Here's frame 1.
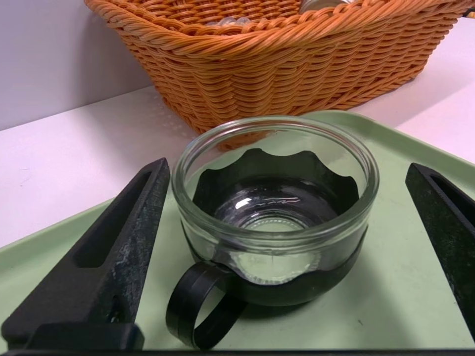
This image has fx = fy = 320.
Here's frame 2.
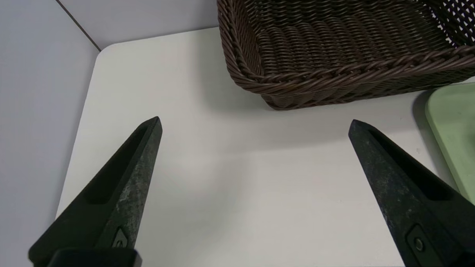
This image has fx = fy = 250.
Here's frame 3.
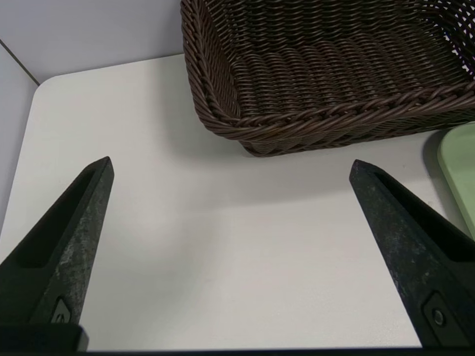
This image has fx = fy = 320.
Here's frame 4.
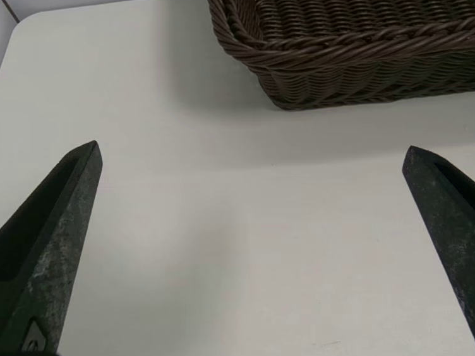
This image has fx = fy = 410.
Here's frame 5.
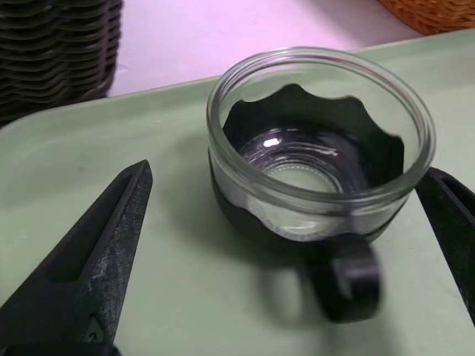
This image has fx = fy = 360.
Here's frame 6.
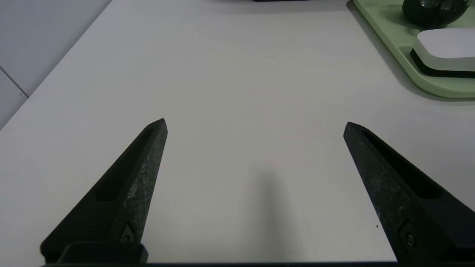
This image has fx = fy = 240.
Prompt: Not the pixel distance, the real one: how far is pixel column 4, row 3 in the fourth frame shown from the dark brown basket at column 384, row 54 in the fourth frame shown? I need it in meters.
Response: 0.394 m

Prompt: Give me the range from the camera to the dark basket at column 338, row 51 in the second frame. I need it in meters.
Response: 0.323 m

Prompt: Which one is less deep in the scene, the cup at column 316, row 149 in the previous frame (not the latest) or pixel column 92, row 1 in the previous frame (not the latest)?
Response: pixel column 92, row 1 in the previous frame (not the latest)

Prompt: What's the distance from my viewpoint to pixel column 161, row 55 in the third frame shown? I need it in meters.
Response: 0.396 m

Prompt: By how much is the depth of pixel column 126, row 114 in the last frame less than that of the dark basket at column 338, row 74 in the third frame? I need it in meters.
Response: 0.101 m

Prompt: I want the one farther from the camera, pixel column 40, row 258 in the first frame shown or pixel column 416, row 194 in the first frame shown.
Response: pixel column 40, row 258 in the first frame shown

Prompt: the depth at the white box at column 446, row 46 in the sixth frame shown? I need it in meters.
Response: 0.255 m

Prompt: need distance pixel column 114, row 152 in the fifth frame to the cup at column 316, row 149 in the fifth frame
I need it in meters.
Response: 0.094 m

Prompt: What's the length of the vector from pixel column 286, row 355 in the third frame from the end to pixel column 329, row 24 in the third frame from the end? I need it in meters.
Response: 0.270 m

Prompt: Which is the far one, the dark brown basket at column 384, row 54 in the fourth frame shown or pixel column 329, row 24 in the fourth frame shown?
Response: pixel column 329, row 24 in the fourth frame shown

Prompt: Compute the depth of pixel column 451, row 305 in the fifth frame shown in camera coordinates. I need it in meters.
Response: 0.133 m

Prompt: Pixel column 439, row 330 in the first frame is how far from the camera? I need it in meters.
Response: 0.126 m

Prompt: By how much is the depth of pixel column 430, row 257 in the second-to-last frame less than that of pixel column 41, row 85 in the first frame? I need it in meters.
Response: 0.158 m

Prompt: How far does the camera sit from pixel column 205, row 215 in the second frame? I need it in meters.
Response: 0.267 m

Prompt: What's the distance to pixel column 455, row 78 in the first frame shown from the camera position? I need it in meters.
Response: 0.324 m

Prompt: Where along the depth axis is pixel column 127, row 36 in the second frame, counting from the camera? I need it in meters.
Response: 0.397 m

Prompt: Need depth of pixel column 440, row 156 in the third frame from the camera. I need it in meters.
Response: 0.296 m

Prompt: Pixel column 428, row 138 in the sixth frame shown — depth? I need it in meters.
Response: 0.214 m

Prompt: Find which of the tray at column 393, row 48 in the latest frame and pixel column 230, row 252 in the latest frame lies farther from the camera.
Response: the tray at column 393, row 48 in the latest frame

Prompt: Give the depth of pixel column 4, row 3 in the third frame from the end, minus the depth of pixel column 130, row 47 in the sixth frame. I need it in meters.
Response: 0.079 m

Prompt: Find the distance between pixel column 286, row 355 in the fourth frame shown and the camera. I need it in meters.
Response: 0.247 m

